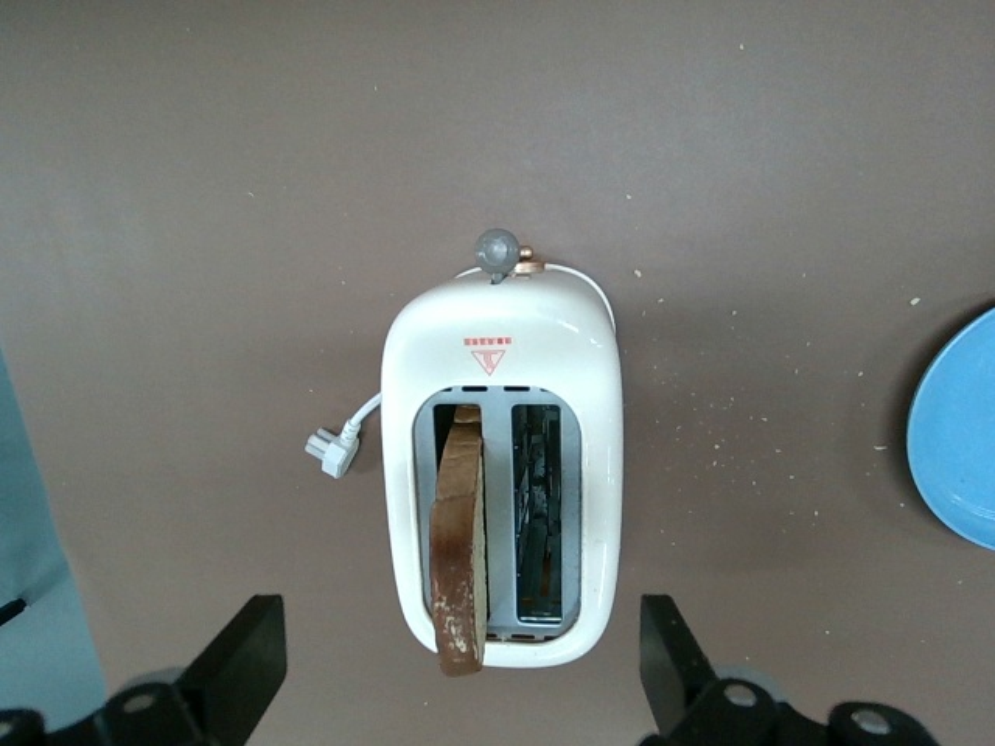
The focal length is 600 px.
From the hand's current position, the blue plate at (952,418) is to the right.
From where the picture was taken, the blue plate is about 43.2 cm away.
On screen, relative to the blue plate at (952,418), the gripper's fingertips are lower.
